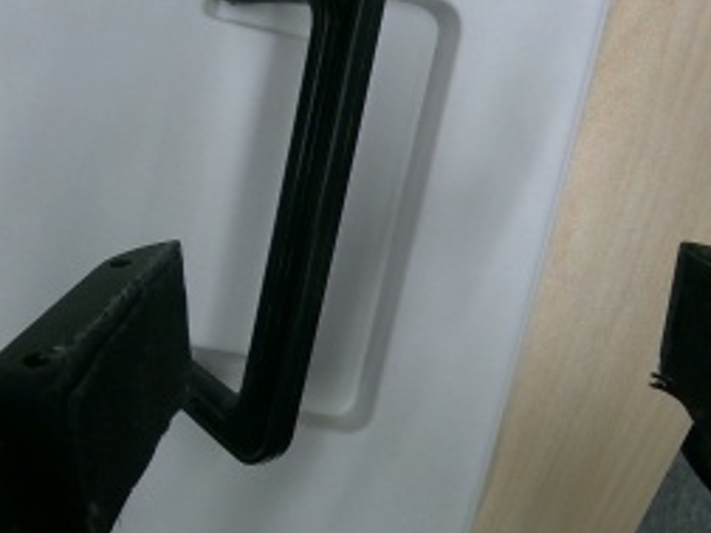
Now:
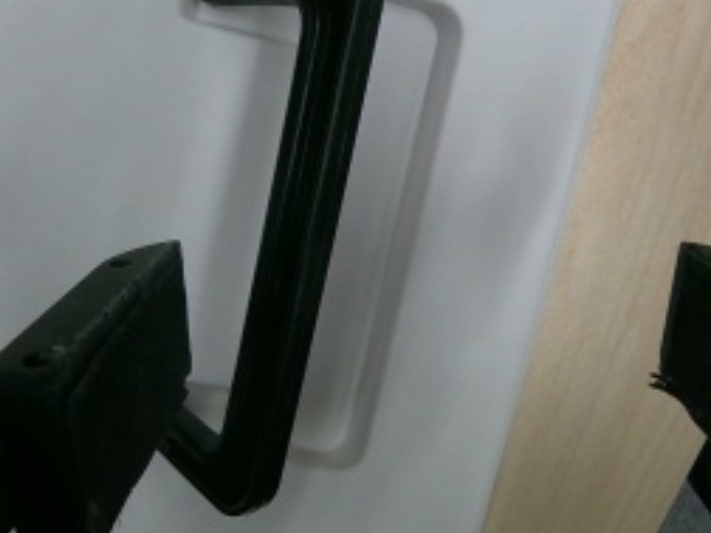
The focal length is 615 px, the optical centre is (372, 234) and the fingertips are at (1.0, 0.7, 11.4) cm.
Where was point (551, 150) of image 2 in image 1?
[544, 136]
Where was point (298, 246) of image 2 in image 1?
[308, 223]
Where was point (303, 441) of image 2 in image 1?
[313, 406]
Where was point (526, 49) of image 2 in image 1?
[520, 41]
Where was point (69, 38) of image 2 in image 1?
[101, 35]
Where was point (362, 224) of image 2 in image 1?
[370, 204]
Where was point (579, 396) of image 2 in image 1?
[576, 370]
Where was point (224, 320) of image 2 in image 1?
[242, 292]
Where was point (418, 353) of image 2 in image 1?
[421, 326]
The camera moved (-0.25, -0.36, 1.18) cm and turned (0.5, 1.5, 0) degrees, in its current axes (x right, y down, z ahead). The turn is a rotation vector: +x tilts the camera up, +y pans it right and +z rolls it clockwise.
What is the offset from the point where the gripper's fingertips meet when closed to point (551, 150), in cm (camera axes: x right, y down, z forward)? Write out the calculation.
In image 1: (544, 136)
Lens distortion: small
Without the rotation = (544, 136) rotated by (-0.5, -1.5, 0) degrees = (527, 142)
Disparity in x = 527 − 551 = -24 px
Pixels from centre = 527 − 372 = 155 px
Depth = (focal length × move right − pixels from centre × move ahead) ÷ disparity = (615 × (-0.25) − 155 × 1.18) ÷ (-24) = (-153.75 − 182.9) ÷ (-24) = -336.65 ÷ (-24) = 14.0 cm
Right of the camera = (x − centre x) × depth ÷ focal length = (551 − 372) × 14.0 ÷ 615 = 4.1 cm
Down from the camera = (y − centre y) × depth ÷ focal length = (150 − 234) × 14.0 ÷ 615 = -1.9 cm
From the fingertips = (right, down, depth) − fingertips = (4.1, -1.9, 14.0) − (1.0, 0.7, 11.4) = (3.1, -2.6, 2.6) cm
Between the fingers? no
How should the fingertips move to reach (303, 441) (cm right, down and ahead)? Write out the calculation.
In image 1: (313, 406)
Lens distortion: small
Without the rotation = (313, 406) rotated by (-0.5, -1.5, 0) degrees = (297, 412)
Disparity in y = 412 − 441 = -29 px
Pixels from centre = 412 − 234 = 178 px
Depth = (focal length × move down − pixels from centre × move ahead) ÷ disparity = (615 × (-0.36) − 178 × 1.18) ÷ (-29) = (-221.4 − 210.04) ÷ (-29) = -431.44 ÷ (-29) = 14.9 cm
Right of the camera = (x − centre x) × depth ÷ focal length = (303 − 372) × 14.9 ÷ 615 = -1.7 cm
Down from the camera = (y − centre y) × depth ÷ focal length = (441 − 234) × 14.9 ÷ 615 = 5.0 cm
From the fingertips = (right, down, depth) − fingertips = (-1.7, 5.0, 14.9) − (1.0, 0.7, 11.4) = (-2.7, 4.3, 3.5) cm
Between the fingers? no
